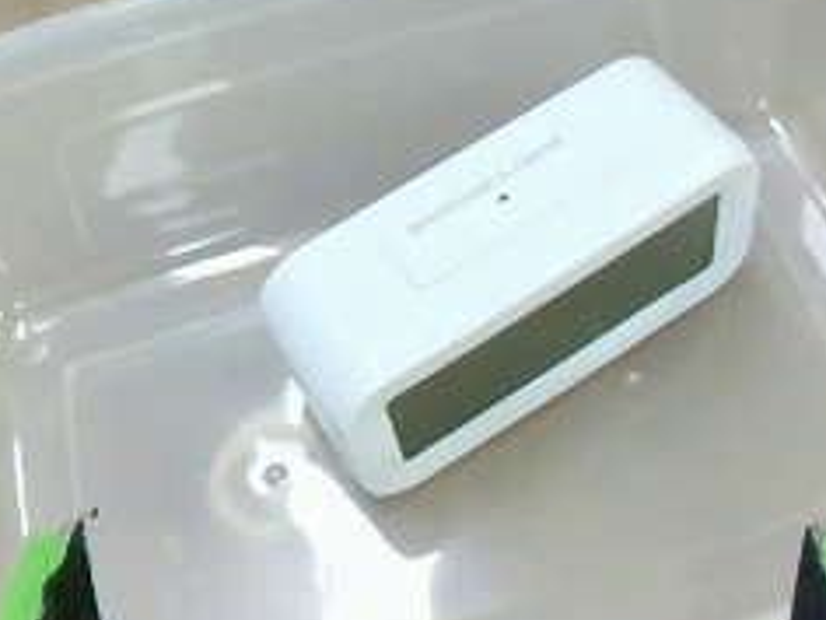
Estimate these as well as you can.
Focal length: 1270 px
### For this image, determine the depth of the bare clock. Report lengths in centimeters.
Roughly 32.0 centimetres.

### The length of the bare clock is what in centimeters?
About 13.4 centimetres, I think.

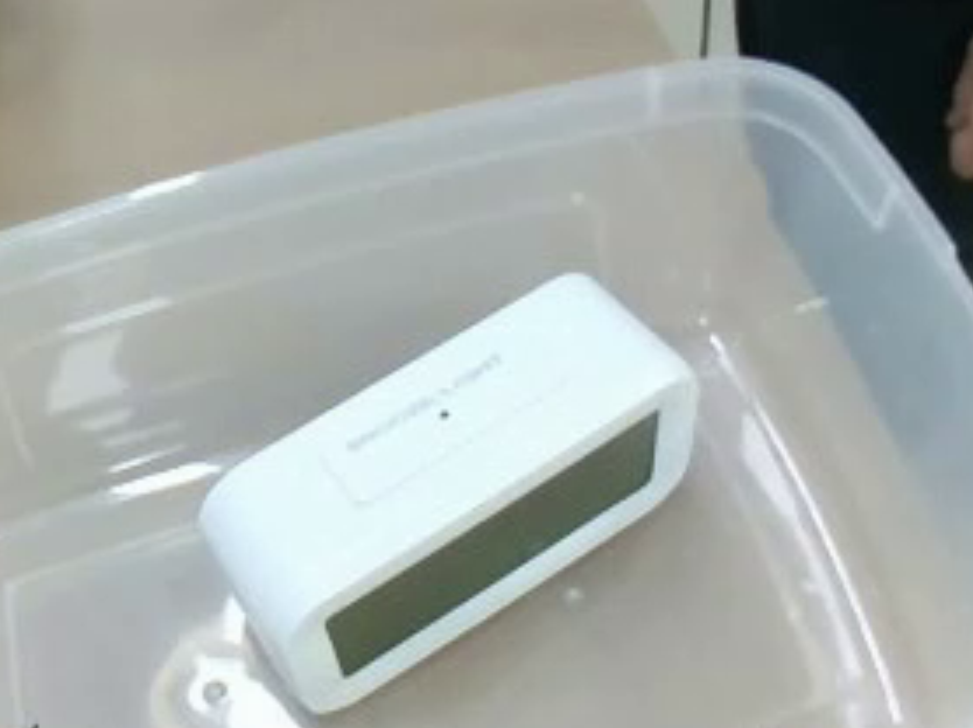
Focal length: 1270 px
### For this image, determine the depth of the bare clock. Report lengths in centimeters.
Roughly 32.0 centimetres.

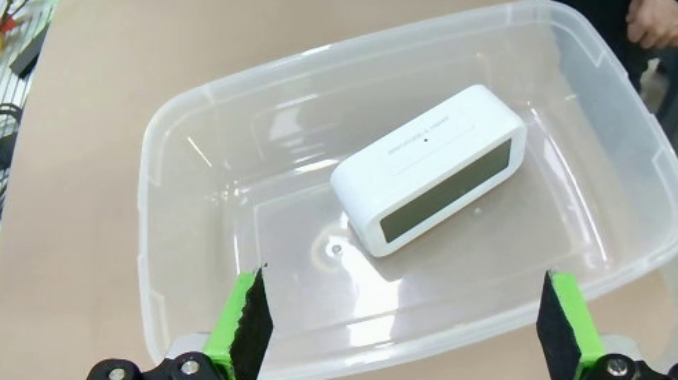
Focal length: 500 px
### For this image, determine the depth of the bin. Report lengths in centimeters.
Roughly 37.7 centimetres.

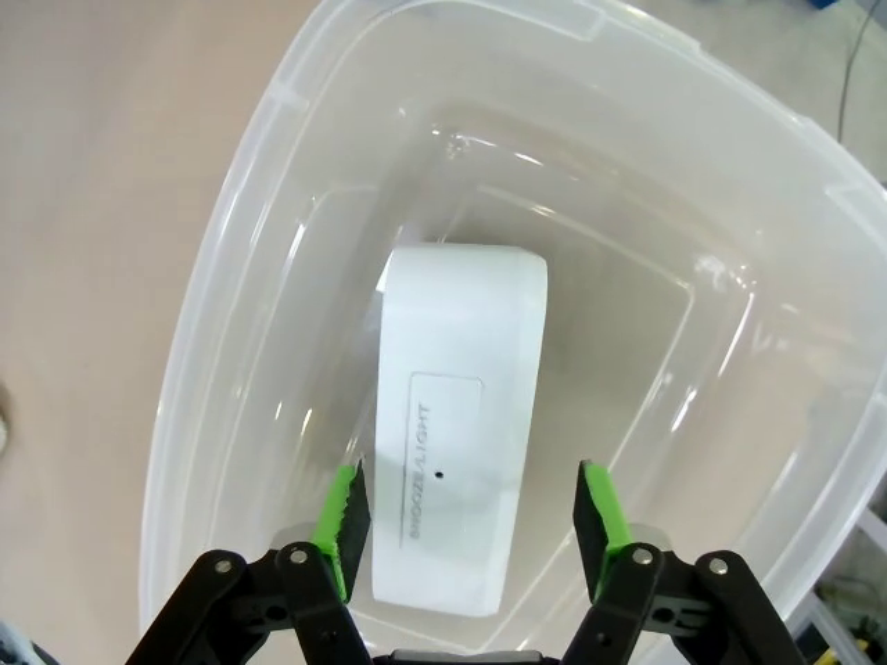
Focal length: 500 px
### For this image, determine the depth of the bare clock. Report lengths in centimeters.
Roughly 15.1 centimetres.

